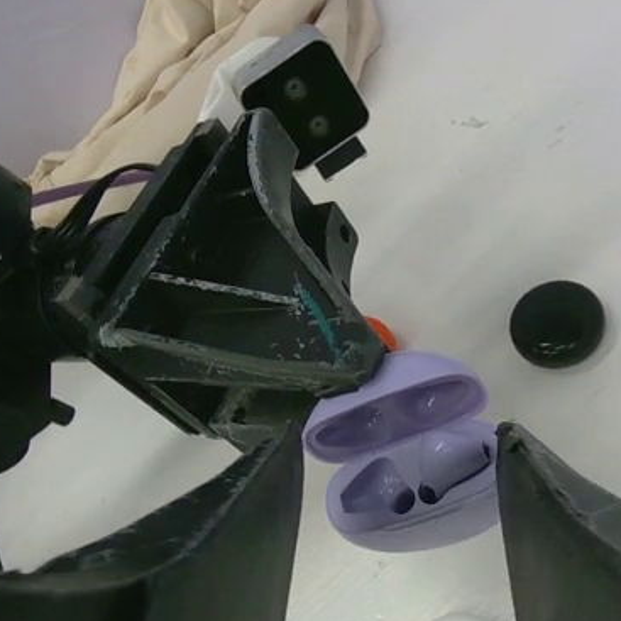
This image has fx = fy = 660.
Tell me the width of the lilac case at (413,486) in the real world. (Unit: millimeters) 41 millimeters
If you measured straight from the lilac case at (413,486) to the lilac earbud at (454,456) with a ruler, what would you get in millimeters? 12 millimeters
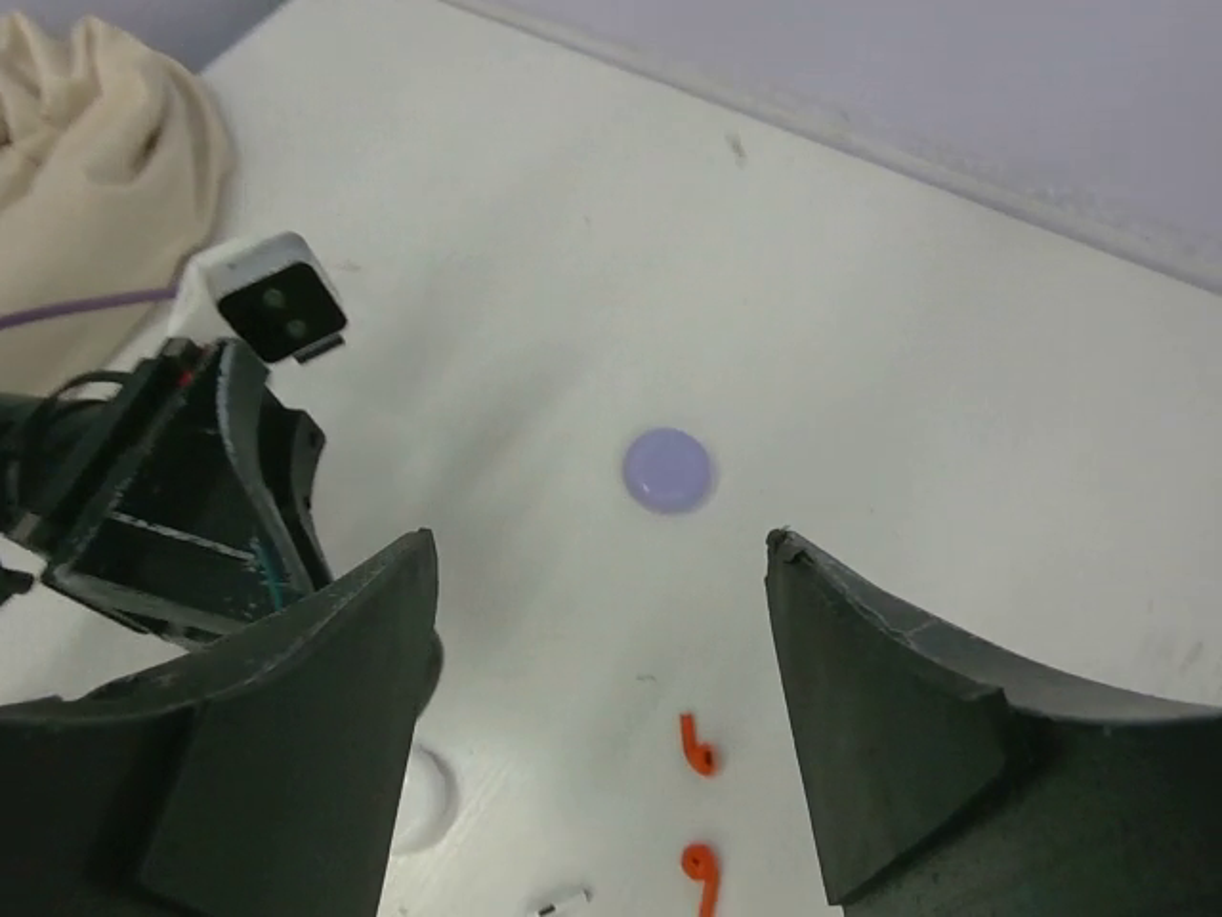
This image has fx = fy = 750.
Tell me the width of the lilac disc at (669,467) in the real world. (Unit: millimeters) 51 millimeters
